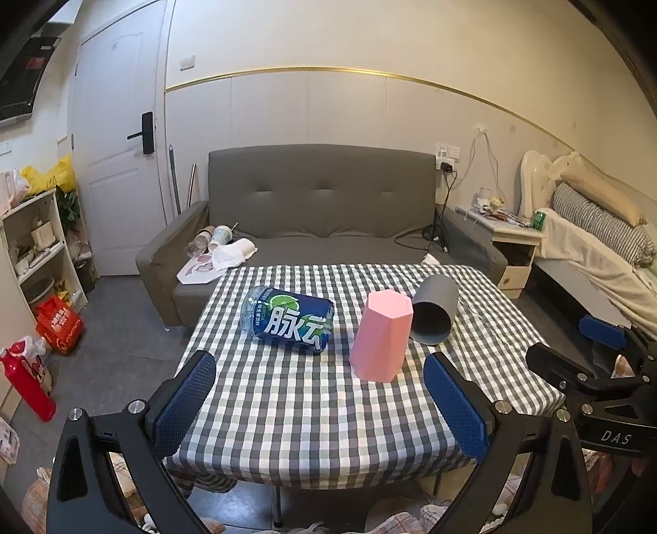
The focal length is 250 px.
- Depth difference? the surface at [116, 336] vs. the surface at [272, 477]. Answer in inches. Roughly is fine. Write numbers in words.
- thirty-two inches
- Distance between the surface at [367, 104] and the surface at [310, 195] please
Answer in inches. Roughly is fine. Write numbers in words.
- twenty-three inches
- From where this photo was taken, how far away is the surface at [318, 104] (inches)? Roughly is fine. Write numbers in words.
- forty-one inches
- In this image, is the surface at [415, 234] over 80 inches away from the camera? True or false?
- false
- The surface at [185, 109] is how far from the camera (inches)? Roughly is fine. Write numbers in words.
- thirty-nine inches
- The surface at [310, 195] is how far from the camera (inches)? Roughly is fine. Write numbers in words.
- forty-five inches
